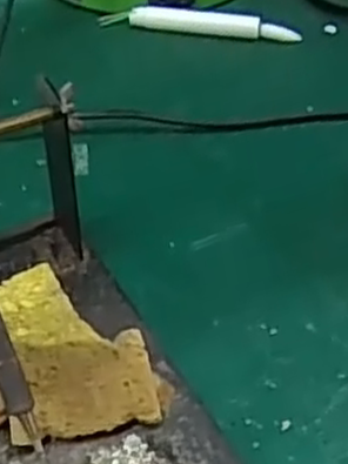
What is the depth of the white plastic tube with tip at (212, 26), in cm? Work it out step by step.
Opposite edges: (98, 18), (302, 37)
Real size ~ 12.5 cm
Apparent size = sqrt((302 - 98)**2 + (37 - 18)**2) = 205 px
Focal length ~ 870 px
Depth = focal length * real size / apparent size = 870 * 12.5 / 205 = 53.0 cm
